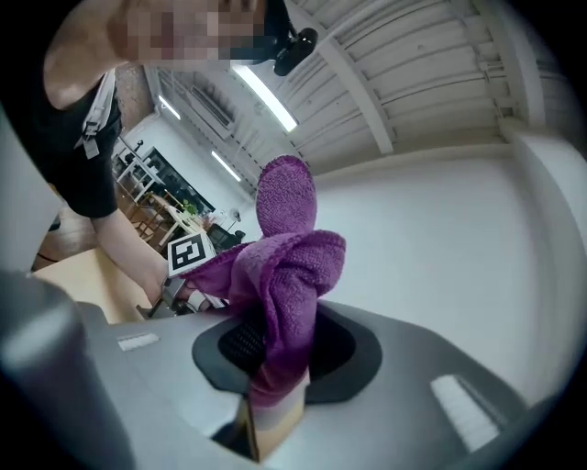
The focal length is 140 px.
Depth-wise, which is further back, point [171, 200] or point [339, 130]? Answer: point [171, 200]
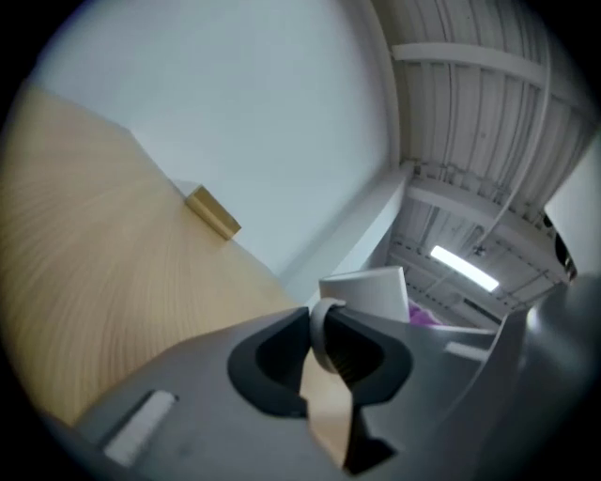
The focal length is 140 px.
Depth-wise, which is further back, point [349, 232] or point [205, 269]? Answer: point [349, 232]
